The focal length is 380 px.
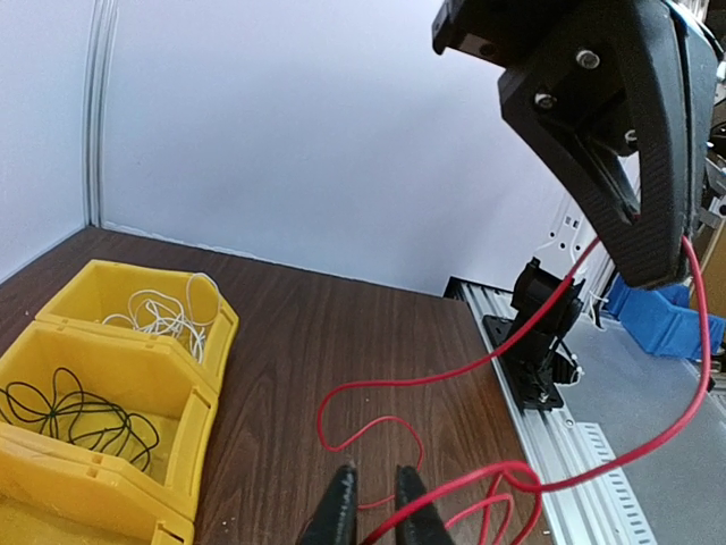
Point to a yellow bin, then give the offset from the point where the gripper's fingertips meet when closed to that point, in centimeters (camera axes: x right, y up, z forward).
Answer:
[115,274], offset (-27.8, 6.3, 25.2)

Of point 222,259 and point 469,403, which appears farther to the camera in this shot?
point 222,259

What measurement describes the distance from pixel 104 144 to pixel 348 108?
45.5cm

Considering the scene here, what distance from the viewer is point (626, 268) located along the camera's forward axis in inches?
3.24

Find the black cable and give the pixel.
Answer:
[74,412]

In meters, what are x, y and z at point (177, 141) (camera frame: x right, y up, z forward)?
(-0.332, 0.241, 0.559)

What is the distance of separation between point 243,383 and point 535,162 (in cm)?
55.3

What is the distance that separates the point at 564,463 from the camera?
347 mm

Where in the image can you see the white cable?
[171,312]

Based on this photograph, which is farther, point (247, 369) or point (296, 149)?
point (296, 149)

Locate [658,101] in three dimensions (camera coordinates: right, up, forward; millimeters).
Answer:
(67, 43, 65)

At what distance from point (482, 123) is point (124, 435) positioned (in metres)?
0.622

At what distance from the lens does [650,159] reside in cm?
7.2

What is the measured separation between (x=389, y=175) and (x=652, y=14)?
0.547 m

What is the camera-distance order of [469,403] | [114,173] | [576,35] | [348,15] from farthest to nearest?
1. [114,173]
2. [348,15]
3. [469,403]
4. [576,35]

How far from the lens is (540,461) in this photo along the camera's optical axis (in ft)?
1.135

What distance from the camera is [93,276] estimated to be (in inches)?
13.14

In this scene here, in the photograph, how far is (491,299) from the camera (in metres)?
0.666

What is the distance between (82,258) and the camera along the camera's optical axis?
0.472 m

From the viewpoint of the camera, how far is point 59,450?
0.521ft
